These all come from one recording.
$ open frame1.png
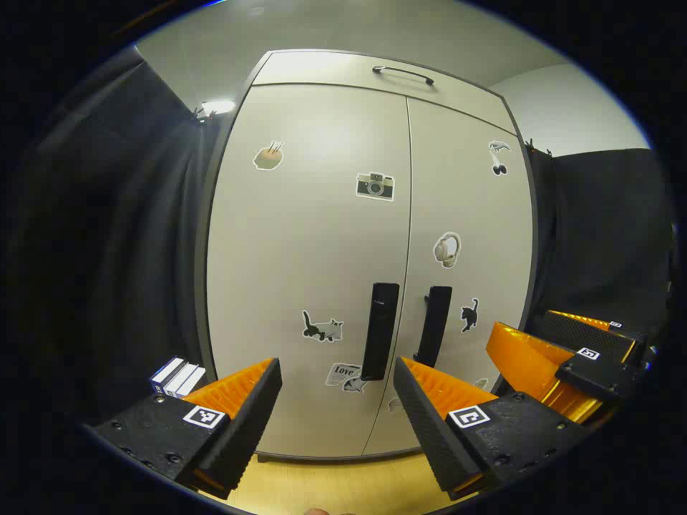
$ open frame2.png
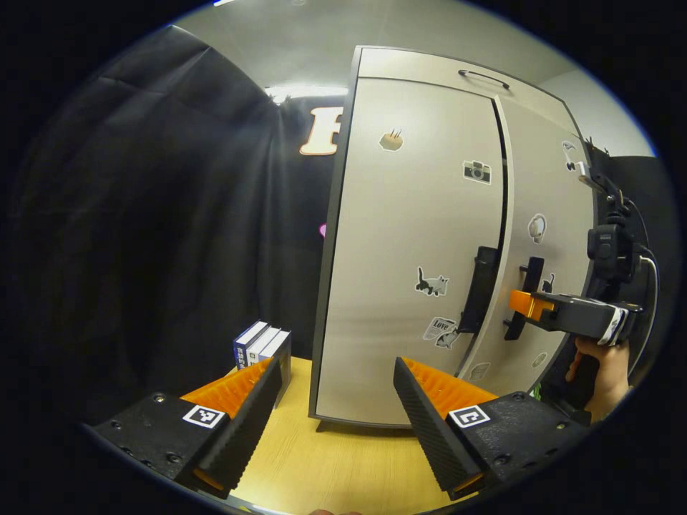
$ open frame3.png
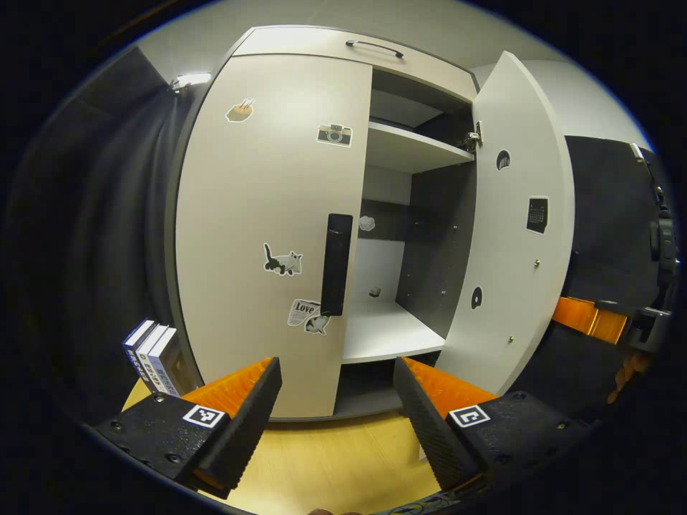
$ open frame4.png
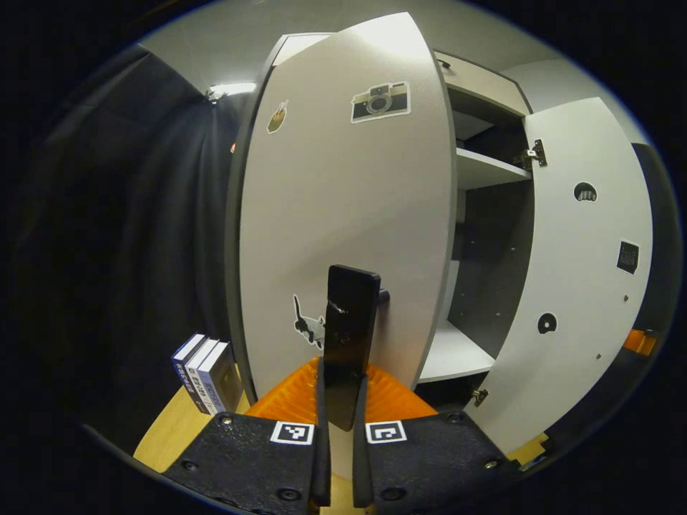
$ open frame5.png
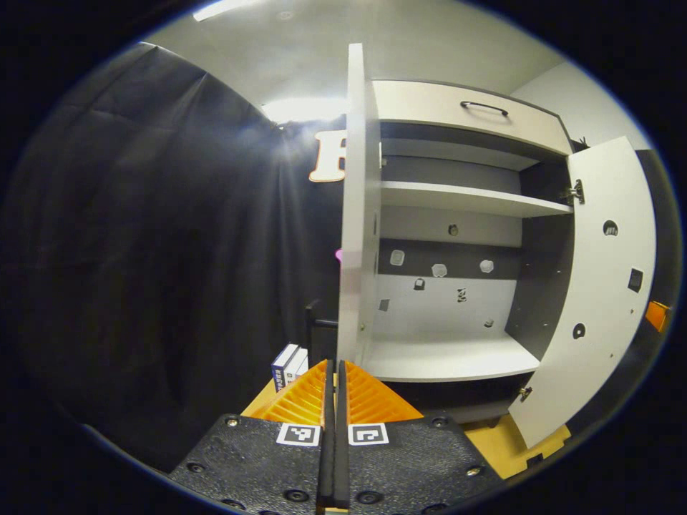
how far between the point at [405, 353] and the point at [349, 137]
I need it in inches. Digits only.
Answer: 23.9
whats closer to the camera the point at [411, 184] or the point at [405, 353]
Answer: point at [411, 184]
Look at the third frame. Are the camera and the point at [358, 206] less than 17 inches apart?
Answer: yep
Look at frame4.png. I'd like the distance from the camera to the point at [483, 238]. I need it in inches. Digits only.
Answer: 18.9
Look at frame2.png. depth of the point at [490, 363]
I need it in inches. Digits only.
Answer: 12.0
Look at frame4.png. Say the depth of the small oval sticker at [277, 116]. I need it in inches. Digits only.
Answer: 7.9
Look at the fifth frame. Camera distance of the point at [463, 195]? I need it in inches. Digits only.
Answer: 15.5
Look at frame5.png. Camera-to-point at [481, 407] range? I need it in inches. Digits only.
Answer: 18.6
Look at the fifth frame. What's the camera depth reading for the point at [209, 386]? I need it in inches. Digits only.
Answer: 23.5
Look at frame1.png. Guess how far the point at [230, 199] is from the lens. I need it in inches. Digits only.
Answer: 9.6
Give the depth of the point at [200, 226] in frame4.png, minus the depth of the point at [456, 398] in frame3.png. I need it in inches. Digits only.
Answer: 27.0
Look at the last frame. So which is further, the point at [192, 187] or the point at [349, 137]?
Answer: point at [192, 187]
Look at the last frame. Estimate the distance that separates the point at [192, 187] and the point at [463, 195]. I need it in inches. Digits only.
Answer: 28.1
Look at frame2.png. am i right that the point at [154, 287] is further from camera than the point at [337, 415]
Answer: yep
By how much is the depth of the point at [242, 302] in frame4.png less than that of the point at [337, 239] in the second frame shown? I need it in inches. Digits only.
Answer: 1.9
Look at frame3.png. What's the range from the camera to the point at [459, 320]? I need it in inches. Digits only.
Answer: 15.8
